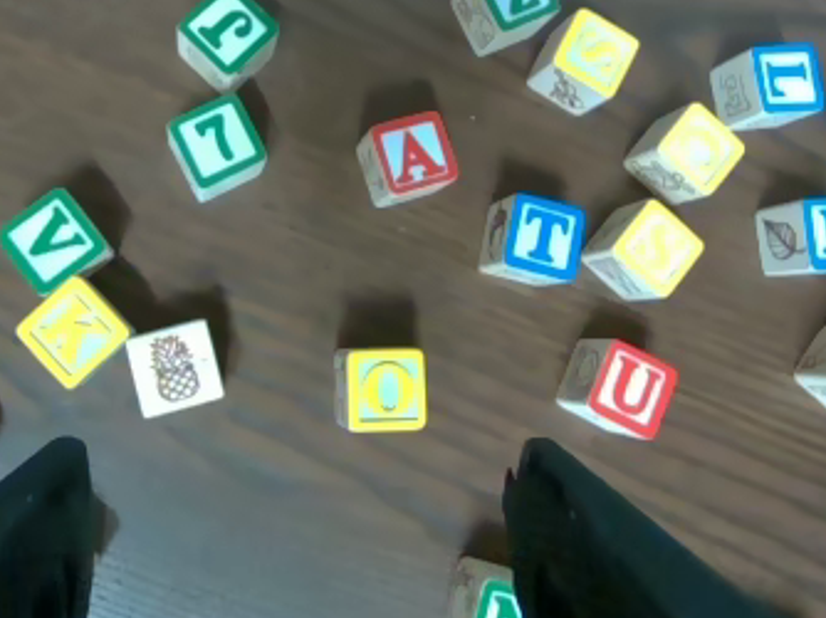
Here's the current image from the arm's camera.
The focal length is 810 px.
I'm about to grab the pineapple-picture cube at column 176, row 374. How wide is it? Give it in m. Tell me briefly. 0.030 m or so.
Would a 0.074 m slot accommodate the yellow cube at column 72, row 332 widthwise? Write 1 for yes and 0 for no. 1
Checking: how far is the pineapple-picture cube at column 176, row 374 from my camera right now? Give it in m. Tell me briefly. About 0.293 m.
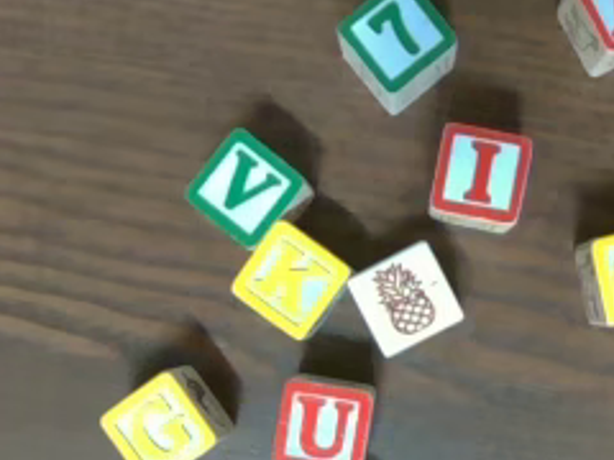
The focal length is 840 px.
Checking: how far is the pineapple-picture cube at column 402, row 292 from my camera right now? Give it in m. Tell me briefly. About 0.278 m.
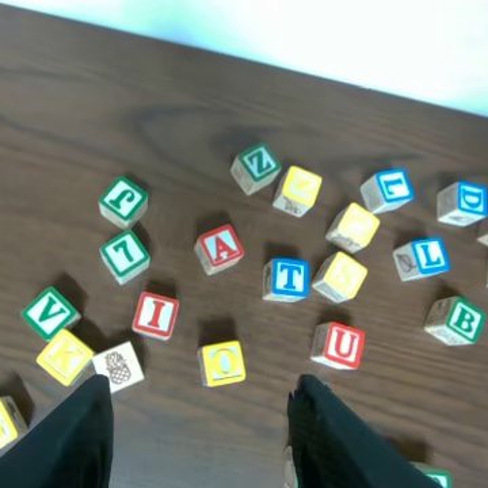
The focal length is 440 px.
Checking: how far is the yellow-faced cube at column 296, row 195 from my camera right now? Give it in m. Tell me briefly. About 0.379 m.
